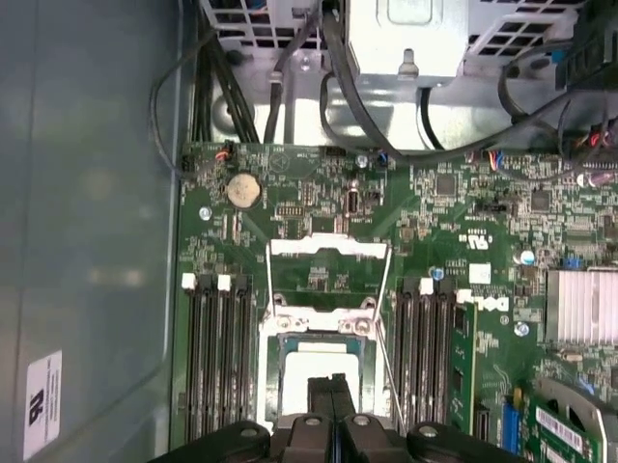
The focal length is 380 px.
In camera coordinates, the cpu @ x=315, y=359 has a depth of 22 cm.
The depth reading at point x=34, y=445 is 12 cm.
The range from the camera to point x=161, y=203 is 22 cm.
